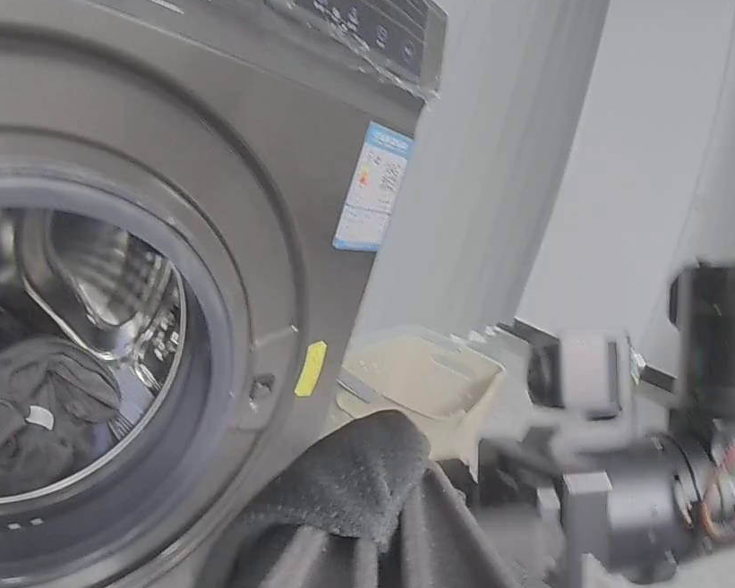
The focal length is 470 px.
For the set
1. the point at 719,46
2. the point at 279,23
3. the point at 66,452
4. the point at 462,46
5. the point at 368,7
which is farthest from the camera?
the point at 719,46

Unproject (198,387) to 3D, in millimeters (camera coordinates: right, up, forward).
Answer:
(-141, -81, 382)

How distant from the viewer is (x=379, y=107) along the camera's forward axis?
0.366 meters

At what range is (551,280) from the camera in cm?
248.8

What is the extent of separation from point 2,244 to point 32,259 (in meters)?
0.040

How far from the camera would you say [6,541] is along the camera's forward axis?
0.305 meters

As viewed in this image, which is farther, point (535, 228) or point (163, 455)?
point (535, 228)

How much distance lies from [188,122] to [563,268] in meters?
2.490

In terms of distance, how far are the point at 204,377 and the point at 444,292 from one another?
1.543m

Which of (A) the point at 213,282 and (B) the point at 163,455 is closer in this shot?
(A) the point at 213,282

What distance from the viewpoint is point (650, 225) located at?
2190 mm

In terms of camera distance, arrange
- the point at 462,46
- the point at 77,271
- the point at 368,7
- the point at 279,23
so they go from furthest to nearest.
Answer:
the point at 462,46
the point at 77,271
the point at 368,7
the point at 279,23

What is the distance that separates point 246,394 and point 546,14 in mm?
1916

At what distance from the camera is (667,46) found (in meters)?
2.014

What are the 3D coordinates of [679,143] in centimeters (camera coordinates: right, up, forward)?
(164.5, 74.2, 206.3)

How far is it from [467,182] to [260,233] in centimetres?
140.7

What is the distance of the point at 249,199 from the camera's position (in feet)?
1.057

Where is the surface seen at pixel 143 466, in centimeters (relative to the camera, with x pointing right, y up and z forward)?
(-20.2, -16.2, 39.7)

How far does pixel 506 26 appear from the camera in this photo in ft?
4.699

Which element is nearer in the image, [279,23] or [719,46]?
[279,23]

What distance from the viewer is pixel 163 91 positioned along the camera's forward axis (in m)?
0.242

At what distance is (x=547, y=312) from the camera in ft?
8.252

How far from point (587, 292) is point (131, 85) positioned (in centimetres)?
253.7
